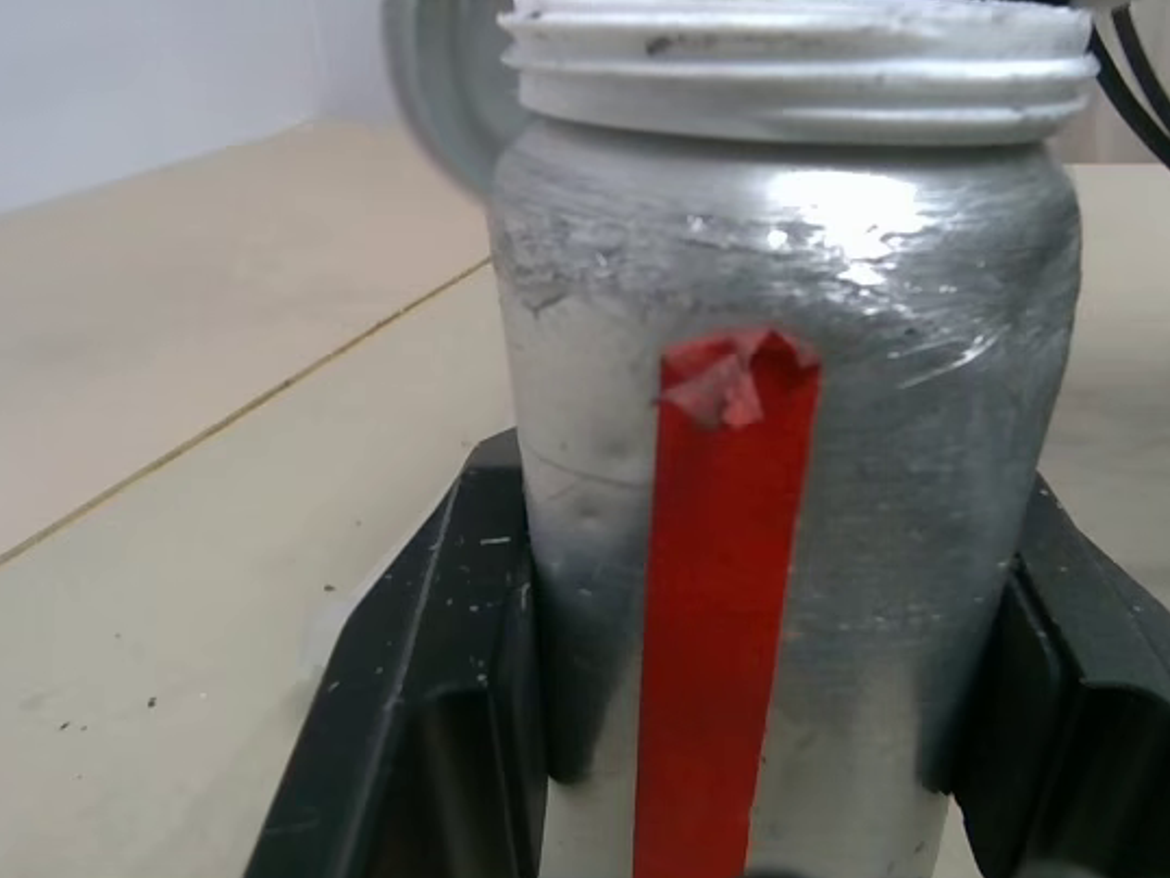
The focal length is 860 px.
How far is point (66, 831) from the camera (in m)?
0.170
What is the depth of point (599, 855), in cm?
7.5
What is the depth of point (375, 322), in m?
0.384
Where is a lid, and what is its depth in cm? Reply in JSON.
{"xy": [718, 61], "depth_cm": 5.3}
